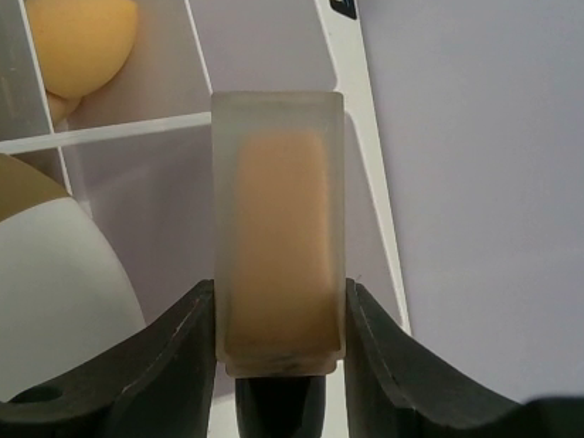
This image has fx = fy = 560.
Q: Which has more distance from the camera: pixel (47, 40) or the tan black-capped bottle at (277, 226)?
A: Pixel (47, 40) is deeper.
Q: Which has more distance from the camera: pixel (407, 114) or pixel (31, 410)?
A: Pixel (407, 114) is deeper.
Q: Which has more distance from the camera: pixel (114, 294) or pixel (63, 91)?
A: Pixel (63, 91) is deeper.
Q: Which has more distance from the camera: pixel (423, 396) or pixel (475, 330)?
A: Pixel (475, 330) is deeper.
